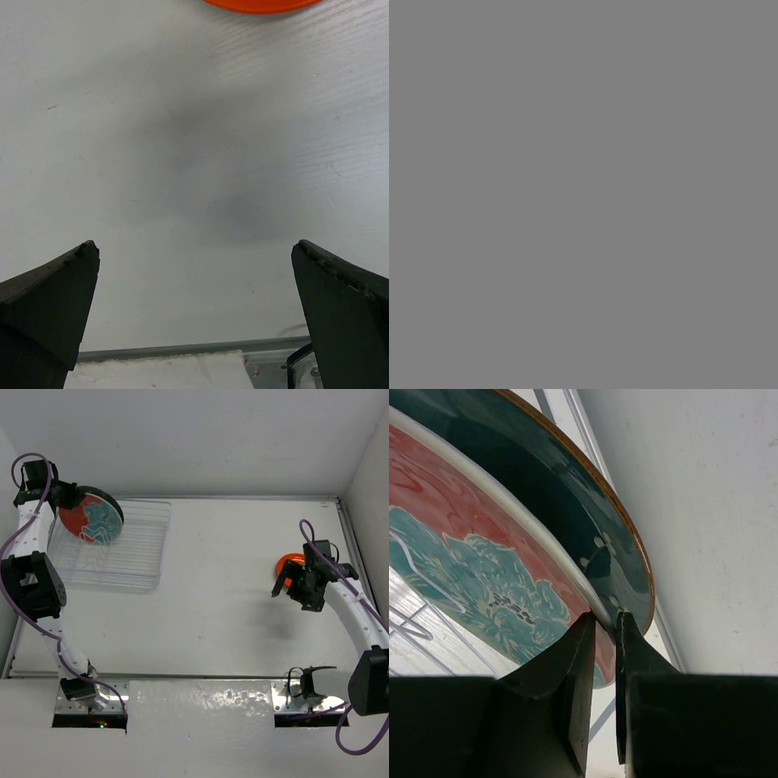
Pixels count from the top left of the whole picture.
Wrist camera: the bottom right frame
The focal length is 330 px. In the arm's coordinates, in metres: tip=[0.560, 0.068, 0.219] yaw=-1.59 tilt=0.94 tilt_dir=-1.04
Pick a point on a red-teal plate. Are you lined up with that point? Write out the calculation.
Red-teal plate: at (445, 544)
Where the gripper would land, going straight down: (536, 587)
Error right in the picture ≈ -0.014 m
Error up in the picture ≈ 0.013 m
Picture right, in the arm's axes = (cos(yaw), sin(yaw)) = (cos(-1.59), sin(-1.59)) = (-0.019, -1.000)
Picture up, in the arm's axes = (-sin(yaw), cos(yaw)) = (1.000, -0.019)
Move = error right × picture right + error up × picture up = -0.014 × (-0.019, -1.000) + 0.013 × (1.000, -0.019) = (0.013, 0.014) m
Target = tip + move = (0.560, 0.068) + (0.013, 0.014) = (0.573, 0.082) m
Distance to move = √(0.013² + 0.014²) = 0.019 m
Lined up (within 0.02 m)? 0.019 < 0.02, so yes
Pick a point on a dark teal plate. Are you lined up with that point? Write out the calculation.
Dark teal plate: at (556, 486)
Where the gripper would land, going straight down: (536, 587)
Error right in the picture ≈ -0.007 m (measured parallel to the ground, though from here the point appears right of the landing spot)
Error up in the picture ≈ 0.057 m
Picture right, in the arm's axes = (cos(yaw), sin(yaw)) = (cos(-1.59), sin(-1.59)) = (-0.019, -1.000)
Picture up, in the arm's axes = (-sin(yaw), cos(yaw)) = (1.000, -0.019)
Move = error right × picture right + error up × picture up = -0.007 × (-0.019, -1.000) + 0.057 × (1.000, -0.019) = (0.057, 0.006) m
Target = tip + move = (0.560, 0.068) + (0.057, 0.006) = (0.617, 0.074) m
Distance to move = √(0.057² + 0.006²) = 0.057 m
Lined up (within 0.02 m)? 0.057 ≥ 0.02, so no
